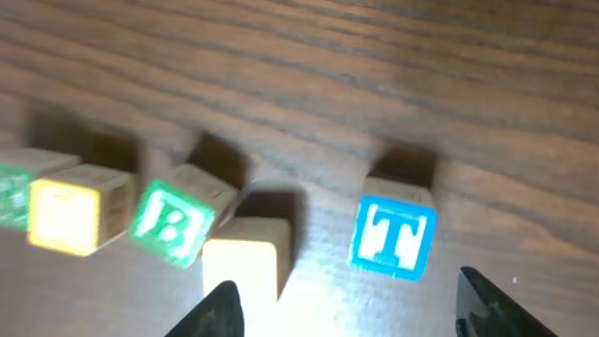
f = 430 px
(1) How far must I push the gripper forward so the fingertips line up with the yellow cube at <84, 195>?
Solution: 8 centimetres
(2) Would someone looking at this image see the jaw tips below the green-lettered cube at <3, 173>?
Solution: Yes
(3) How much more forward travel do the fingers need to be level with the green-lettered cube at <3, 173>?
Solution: 9 centimetres
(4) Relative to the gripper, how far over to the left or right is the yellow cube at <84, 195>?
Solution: Left by 11 centimetres
